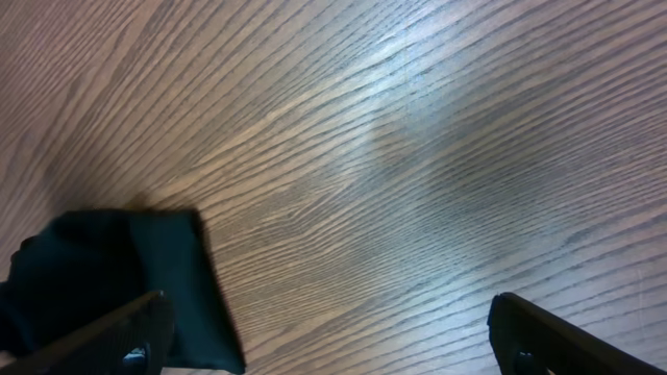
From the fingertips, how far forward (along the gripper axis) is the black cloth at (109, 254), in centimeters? 17.8 cm
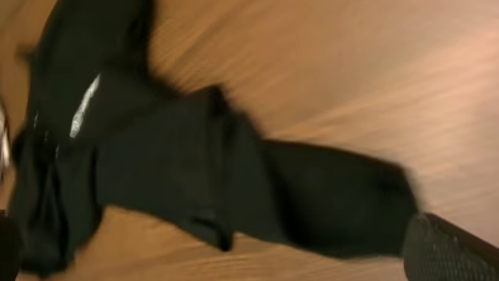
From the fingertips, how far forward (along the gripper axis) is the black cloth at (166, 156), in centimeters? 27.2 cm
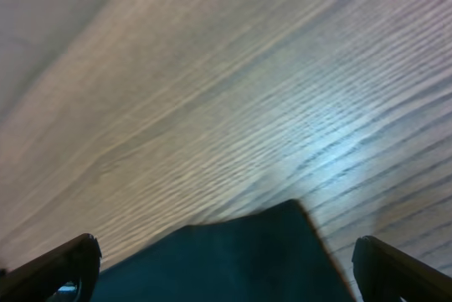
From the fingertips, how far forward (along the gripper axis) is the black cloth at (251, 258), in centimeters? 7.9 cm
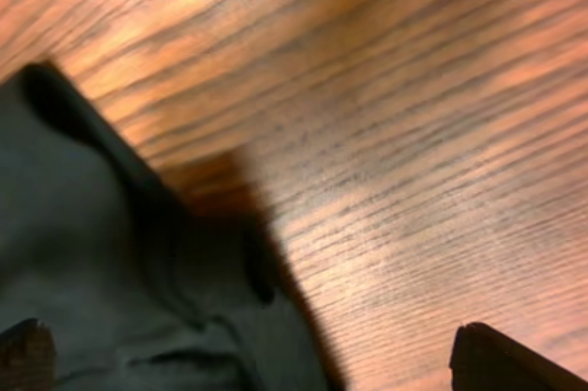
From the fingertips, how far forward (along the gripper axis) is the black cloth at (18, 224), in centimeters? 7.2 cm
